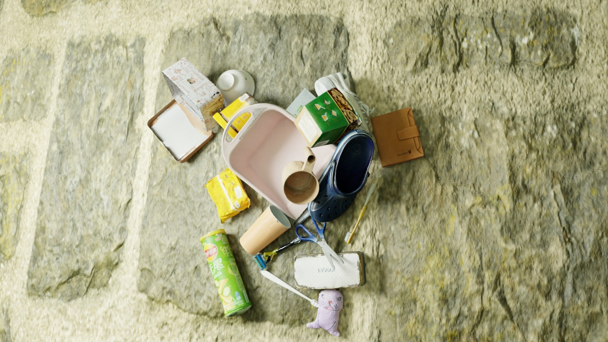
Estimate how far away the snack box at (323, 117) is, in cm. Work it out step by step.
Edge pixels: (302, 135), (350, 104)
Real size parallel to the image plane ≈ 13.6 cm
Size in the image = sqrt((350 - 302)^2 + (135 - 104)^2) = 57 px
Focal length ≈ 440 px
Depth = focal length * real size / size in the image = 440 * 13.6 / 57 = 105.0 cm
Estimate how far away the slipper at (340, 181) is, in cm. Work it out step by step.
Edge pixels: (368, 133), (319, 222)
Real size parallel to the image plane ≈ 24.0 cm
Size in the image = sqrt((368 - 319)^2 + (222 - 133)^2) = 102 px
Depth = focal length * real size / size in the image = 440 * 24.0 / 102 = 103.5 cm
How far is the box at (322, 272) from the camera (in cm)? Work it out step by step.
Edge pixels: (293, 273), (365, 269)
Real size parallel to the image plane ≈ 17.4 cm
Size in the image = sqrt((365 - 293)^2 + (273 - 269)^2) = 72 px
Depth = focal length * real size / size in the image = 440 * 17.4 / 72 = 106.3 cm
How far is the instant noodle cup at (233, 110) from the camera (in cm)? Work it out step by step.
Edge pixels: (222, 127), (253, 97)
Real size parallel to the image plane ≈ 11.8 cm
Size in the image = sqrt((253 - 222)^2 + (127 - 97)^2) = 43 px
Depth = focal length * real size / size in the image = 440 * 11.8 / 43 = 120.7 cm
